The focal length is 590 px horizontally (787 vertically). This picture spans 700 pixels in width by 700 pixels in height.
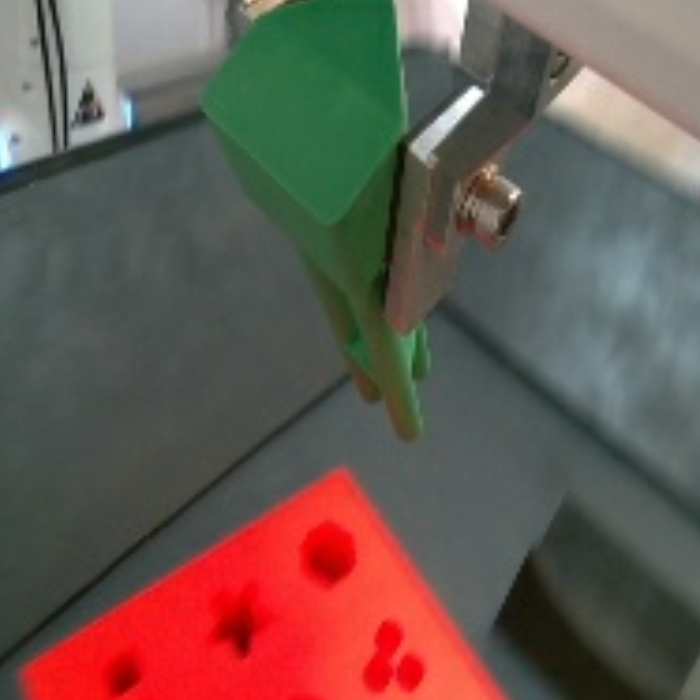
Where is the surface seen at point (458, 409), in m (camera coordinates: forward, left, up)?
(0.583, -0.105, -0.044)

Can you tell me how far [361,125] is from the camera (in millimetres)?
111

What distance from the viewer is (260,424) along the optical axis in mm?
497

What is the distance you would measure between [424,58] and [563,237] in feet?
0.727

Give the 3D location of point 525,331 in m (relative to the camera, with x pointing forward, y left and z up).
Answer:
(0.634, -0.185, 0.015)

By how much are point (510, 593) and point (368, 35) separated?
1.213 ft

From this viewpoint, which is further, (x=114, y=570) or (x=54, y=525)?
(x=114, y=570)

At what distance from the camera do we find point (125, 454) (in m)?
0.415

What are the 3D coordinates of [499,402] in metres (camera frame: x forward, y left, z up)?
(0.602, -0.150, -0.040)

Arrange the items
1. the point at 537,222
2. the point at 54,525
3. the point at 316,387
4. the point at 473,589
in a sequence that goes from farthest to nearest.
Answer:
the point at 537,222
the point at 316,387
the point at 473,589
the point at 54,525

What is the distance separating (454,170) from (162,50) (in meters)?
1.035

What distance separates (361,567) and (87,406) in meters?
0.207

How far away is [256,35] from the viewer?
0.403ft

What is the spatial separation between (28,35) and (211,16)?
0.611m

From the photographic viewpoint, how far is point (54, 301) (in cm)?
38.9

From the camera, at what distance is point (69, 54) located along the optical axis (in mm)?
522

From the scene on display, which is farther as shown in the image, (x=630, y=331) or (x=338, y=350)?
(x=630, y=331)

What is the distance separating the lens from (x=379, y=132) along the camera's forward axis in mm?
110

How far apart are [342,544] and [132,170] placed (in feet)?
0.856

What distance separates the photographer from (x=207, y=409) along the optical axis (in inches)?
18.26

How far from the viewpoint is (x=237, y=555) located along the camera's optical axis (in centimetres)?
38.0

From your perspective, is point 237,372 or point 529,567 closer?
point 529,567

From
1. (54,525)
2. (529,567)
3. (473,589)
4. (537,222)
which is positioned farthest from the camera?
(537,222)
